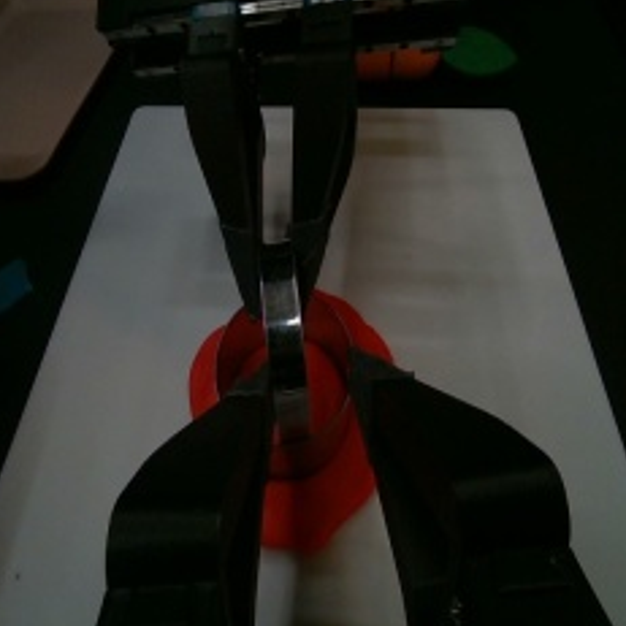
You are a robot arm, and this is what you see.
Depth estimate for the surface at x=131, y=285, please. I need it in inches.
~8.5 in

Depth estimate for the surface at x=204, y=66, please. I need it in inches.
~5.9 in

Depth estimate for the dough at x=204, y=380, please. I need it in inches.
~7.2 in

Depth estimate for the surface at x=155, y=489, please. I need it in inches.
~3.0 in

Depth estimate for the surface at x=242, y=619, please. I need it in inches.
~3.9 in

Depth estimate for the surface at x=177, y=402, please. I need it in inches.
~7.4 in

